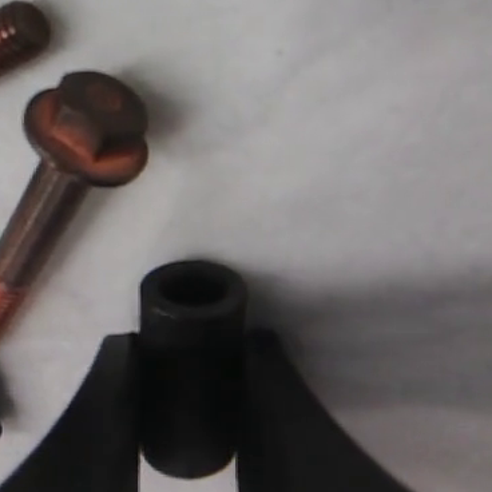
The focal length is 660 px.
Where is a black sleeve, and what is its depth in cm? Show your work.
Position in the image: (193, 371)
Endpoints: (188, 477), (194, 260)
Size in the image = sqrt((194 - 188)^2 + (477 - 260)^2) = 217 px
Actual size: about 3.5 cm
Distance = focal length * actual size / size in the image = 660 * 3.5 / 217 = 10.6 cm
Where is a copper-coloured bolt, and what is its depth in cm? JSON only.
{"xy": [51, 194], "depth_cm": 10.1}
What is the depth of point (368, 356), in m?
0.107
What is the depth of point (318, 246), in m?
0.103
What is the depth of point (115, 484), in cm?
7.6
